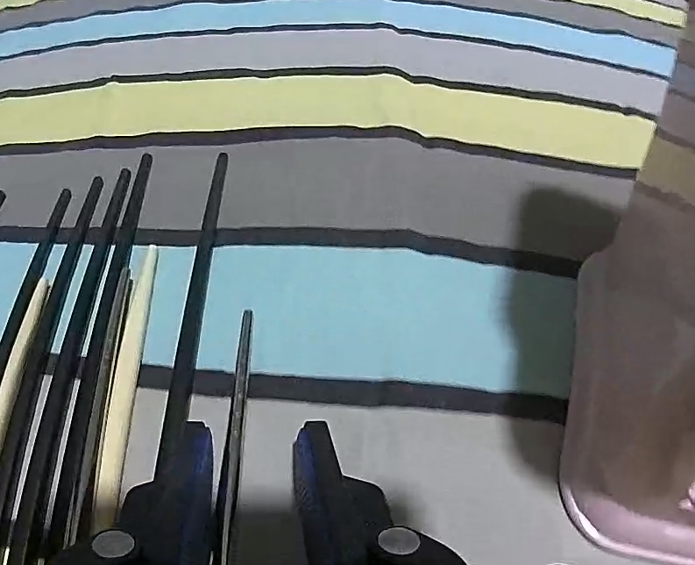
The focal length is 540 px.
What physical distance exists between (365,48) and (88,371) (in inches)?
7.86

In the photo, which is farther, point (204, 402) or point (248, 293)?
point (248, 293)

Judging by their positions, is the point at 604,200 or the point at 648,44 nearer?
the point at 604,200

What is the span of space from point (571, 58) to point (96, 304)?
0.27 meters

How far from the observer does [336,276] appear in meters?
0.16

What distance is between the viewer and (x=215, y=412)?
13.1 cm

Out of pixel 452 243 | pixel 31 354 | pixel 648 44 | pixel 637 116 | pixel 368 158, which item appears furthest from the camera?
pixel 648 44

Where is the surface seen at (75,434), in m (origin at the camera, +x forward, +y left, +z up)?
(0.123, 0.070, -0.040)

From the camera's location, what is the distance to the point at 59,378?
5.25 inches

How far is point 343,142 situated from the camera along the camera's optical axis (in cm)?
20.0

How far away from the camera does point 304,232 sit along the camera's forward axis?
0.17m

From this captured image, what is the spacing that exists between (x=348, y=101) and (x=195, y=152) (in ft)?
0.22

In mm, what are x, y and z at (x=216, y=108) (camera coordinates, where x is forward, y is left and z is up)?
(216, 54, 75)

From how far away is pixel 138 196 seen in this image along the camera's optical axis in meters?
0.18

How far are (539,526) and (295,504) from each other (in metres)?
0.06

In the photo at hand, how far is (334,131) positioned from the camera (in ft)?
0.67

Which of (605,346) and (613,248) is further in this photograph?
(613,248)

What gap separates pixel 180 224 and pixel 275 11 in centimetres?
17.6

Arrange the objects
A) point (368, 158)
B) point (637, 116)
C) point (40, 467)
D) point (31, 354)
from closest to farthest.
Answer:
point (40, 467), point (31, 354), point (368, 158), point (637, 116)

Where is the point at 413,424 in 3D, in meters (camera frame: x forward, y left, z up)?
(0.131, -0.017, -0.035)

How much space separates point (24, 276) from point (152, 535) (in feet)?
0.40

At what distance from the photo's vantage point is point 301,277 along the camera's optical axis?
15.9cm

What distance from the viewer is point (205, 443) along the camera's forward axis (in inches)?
4.13
